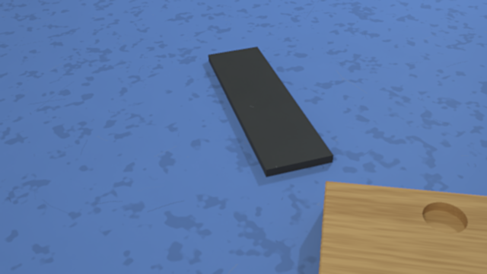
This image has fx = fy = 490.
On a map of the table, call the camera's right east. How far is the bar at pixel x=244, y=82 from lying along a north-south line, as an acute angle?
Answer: 15°.
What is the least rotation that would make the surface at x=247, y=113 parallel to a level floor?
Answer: 0°.
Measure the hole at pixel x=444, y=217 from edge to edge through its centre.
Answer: 0.014 m.
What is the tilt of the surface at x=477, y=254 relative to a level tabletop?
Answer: 0°.
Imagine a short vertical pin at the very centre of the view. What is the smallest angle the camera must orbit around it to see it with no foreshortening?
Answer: 37°.
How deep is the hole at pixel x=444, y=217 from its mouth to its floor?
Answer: 0.004 m.
